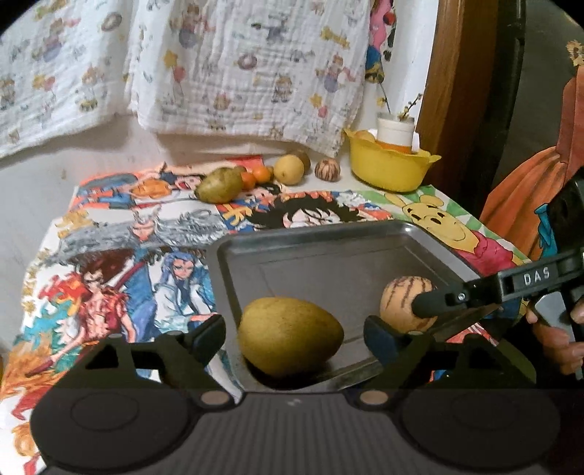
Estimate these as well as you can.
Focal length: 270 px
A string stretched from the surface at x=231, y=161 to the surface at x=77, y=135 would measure 0.32 m.
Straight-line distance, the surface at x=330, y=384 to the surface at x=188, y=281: 0.16 m.
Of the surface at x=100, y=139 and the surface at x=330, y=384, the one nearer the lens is the surface at x=330, y=384.
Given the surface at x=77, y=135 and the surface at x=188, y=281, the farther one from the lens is the surface at x=77, y=135.
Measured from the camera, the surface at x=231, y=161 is 0.52 m away.
